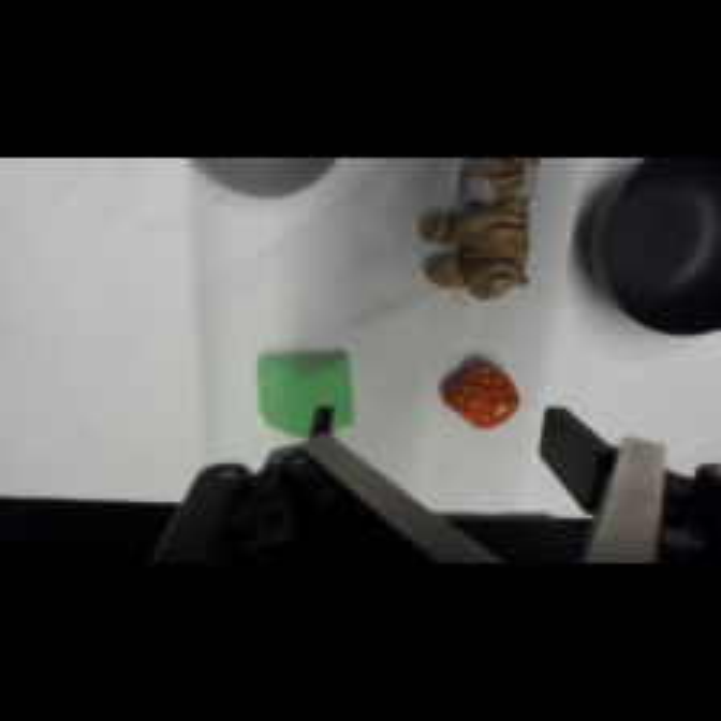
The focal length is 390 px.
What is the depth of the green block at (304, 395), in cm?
41.6
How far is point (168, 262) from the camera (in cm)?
39.3
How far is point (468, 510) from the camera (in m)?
0.48
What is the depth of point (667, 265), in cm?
39.9
